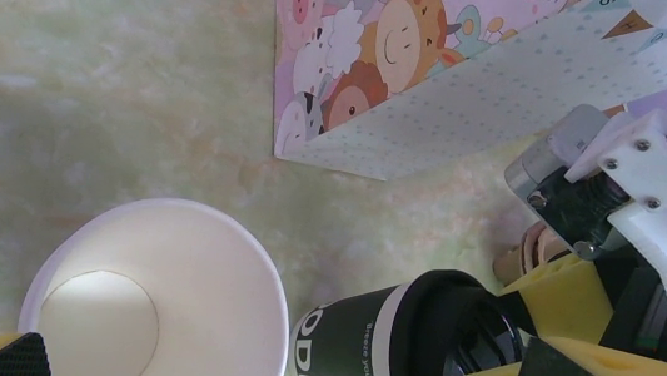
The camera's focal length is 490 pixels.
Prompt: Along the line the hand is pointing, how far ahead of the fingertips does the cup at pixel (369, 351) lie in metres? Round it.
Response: 0.10 m

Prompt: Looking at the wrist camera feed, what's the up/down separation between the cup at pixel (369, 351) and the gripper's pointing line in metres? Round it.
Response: down: 0.12 m

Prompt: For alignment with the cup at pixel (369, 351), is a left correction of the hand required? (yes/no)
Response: no

